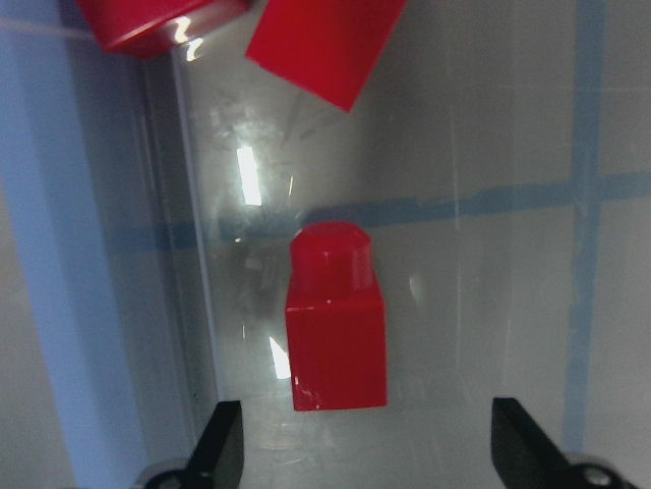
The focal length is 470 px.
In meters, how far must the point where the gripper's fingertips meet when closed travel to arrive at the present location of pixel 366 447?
0.05

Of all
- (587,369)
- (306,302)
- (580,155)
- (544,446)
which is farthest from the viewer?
(587,369)

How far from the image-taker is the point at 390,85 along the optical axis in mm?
160

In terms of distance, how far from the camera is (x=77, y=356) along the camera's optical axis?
14.3 cm

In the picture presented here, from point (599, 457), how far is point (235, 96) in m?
0.21

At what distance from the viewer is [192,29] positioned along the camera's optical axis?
13.7 centimetres

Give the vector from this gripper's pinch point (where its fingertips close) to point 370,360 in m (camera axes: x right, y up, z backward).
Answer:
(0.001, 0.022, 0.014)

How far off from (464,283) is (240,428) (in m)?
0.10

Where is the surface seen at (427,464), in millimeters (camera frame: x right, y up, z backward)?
(43, -95, -206)

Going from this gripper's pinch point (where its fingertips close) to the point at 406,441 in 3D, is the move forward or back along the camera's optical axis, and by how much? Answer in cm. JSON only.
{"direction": "forward", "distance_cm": 4.2}

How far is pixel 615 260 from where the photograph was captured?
181 mm

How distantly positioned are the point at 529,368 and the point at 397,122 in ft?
0.37

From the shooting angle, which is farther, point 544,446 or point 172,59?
point 172,59

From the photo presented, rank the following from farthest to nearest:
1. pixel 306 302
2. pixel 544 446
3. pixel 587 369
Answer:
pixel 587 369
pixel 306 302
pixel 544 446

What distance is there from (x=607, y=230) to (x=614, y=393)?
73 mm

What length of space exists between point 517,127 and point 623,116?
3.8cm

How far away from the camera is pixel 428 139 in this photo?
0.17m

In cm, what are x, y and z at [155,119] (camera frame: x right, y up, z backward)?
(-5.9, 4.3, -16.0)

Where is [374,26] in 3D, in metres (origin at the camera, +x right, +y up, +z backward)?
(0.012, 0.056, -0.121)

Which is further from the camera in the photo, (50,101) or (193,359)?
(193,359)

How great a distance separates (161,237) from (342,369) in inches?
3.18

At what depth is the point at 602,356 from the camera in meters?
0.19

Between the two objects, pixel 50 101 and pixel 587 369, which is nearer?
pixel 50 101

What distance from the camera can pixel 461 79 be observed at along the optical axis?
0.524 feet

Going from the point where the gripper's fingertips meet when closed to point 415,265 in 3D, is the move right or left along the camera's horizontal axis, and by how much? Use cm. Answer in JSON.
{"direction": "right", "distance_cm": 2.1}

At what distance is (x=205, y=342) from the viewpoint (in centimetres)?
18.6

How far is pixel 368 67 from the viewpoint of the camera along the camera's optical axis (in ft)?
0.41
